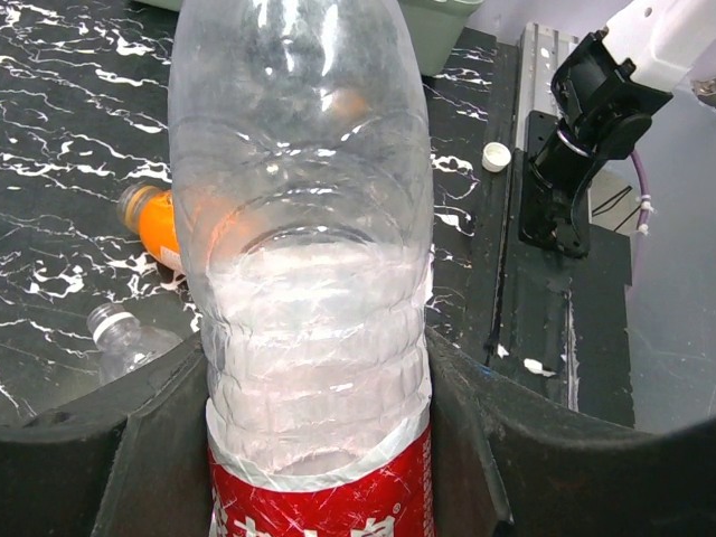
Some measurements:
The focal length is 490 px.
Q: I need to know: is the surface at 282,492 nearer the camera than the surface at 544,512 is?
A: No
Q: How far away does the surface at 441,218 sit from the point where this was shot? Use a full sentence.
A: The surface at 441,218 is at a depth of 483 mm.
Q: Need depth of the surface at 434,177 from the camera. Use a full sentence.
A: By my estimate, the surface at 434,177 is 511 mm from the camera.
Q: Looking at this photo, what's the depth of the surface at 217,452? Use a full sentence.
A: Measured from the camera, the surface at 217,452 is 96 mm away.
